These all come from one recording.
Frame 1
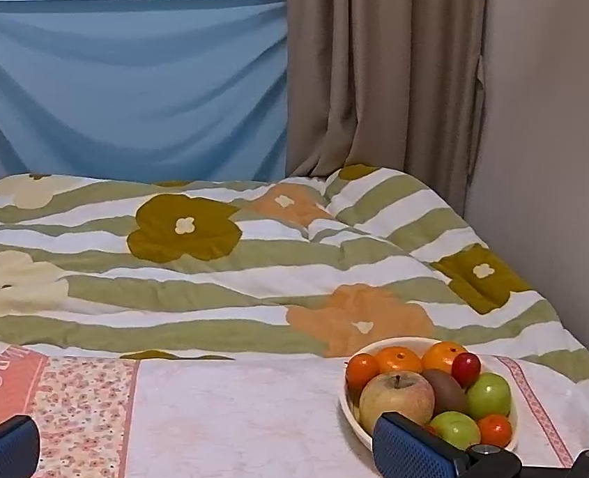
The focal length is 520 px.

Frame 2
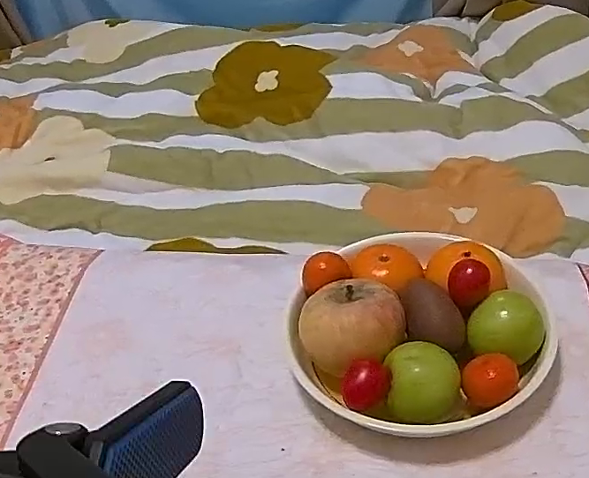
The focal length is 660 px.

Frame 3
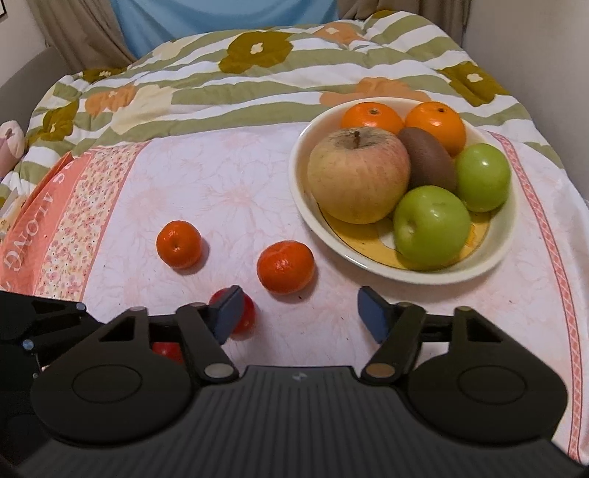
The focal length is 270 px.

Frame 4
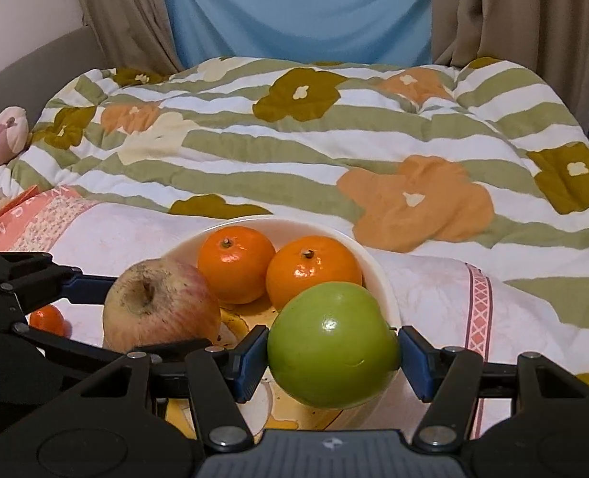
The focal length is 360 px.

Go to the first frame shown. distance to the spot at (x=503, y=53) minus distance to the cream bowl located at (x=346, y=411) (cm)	97
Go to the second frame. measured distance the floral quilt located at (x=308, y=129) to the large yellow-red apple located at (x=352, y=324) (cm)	67
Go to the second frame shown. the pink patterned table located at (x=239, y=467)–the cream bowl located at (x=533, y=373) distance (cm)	21
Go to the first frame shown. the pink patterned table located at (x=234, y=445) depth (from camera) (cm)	46
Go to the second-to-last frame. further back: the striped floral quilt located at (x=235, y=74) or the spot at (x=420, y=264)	striped floral quilt located at (x=235, y=74)
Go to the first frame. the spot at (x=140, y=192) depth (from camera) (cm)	127
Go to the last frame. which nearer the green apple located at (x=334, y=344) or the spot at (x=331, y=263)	green apple located at (x=334, y=344)
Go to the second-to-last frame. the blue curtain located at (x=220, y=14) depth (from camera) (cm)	104
